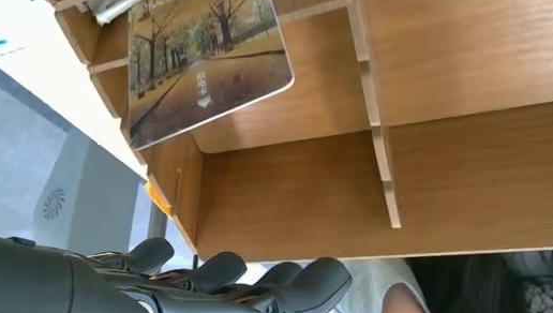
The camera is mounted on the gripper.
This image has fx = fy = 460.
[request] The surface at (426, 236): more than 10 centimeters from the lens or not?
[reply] Yes
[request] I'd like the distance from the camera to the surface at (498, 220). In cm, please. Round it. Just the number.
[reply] 19
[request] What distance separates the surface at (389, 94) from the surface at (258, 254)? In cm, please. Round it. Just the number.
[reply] 9
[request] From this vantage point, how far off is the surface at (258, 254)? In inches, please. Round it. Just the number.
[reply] 8
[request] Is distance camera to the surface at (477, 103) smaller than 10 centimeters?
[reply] No
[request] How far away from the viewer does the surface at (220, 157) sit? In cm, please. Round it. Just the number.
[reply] 24
